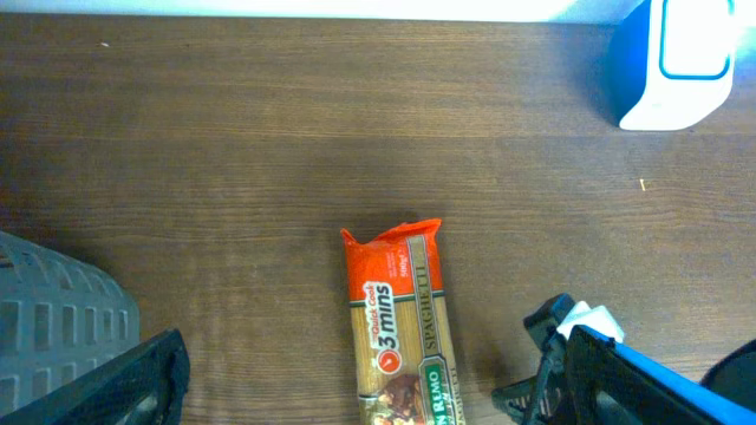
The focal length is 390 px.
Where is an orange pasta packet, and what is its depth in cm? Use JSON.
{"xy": [408, 384], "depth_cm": 31.2}
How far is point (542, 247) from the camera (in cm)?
38.6
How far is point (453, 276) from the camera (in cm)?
37.2
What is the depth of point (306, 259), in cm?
36.6
